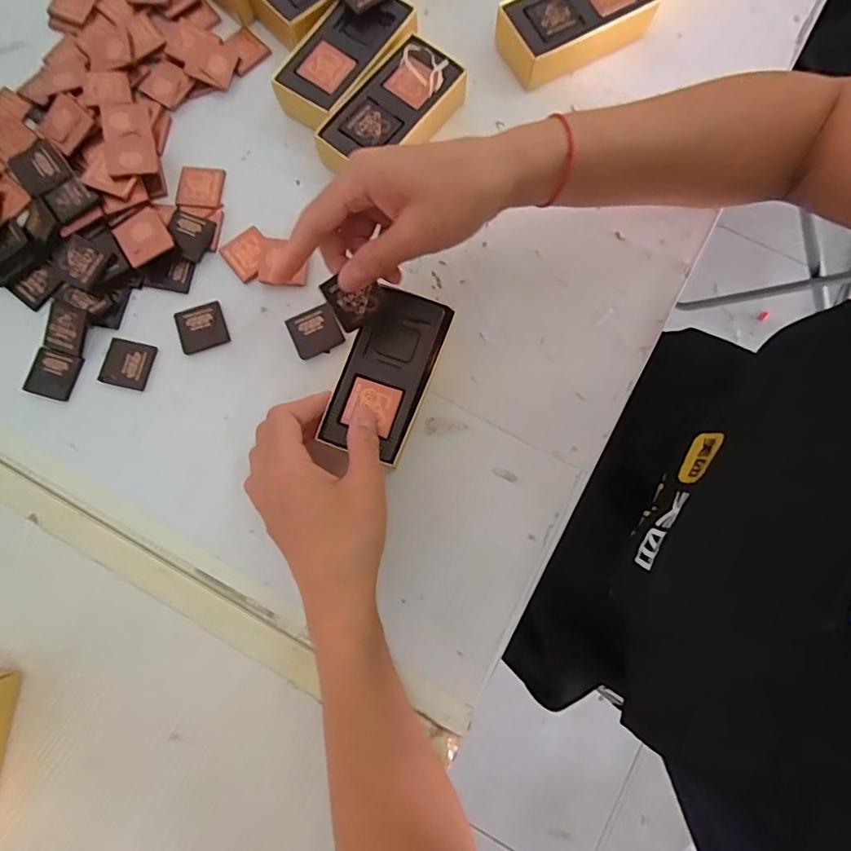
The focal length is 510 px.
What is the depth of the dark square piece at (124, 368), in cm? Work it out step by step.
Endpoints: (136, 342), (121, 387)
True span ≈ 3.5 cm
Span in the image = √((136 − 121)² + (387 − 342)²) = 47 px
Depth = focal length × true span ÷ span in the image = 510 × 3.5 ÷ 47 = 38.0 cm
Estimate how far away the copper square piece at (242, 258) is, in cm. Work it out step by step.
Endpoints: (227, 265), (265, 237)
True span ≈ 3.5 cm
Span in the image = √((265 − 227)² + (265 − 237)²) = 47 px
Depth = focal length × true span ÷ span in the image = 510 × 3.5 ÷ 47 = 38.0 cm
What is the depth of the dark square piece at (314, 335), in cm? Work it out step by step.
Endpoints: (293, 343), (338, 323)
True span ≈ 3.6 cm
Span in the image = √((338 − 293)² + (343 − 323)²) = 49 px
Depth = focal length × true span ÷ span in the image = 510 × 3.6 ÷ 49 = 37.5 cm
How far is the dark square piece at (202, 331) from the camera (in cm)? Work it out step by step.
Endpoints: (178, 335), (225, 320)
True span ≈ 3.6 cm
Span in the image = √((225 − 178)² + (335 − 320)²) = 49 px
Depth = focal length × true span ÷ span in the image = 510 × 3.6 ÷ 49 = 37.5 cm
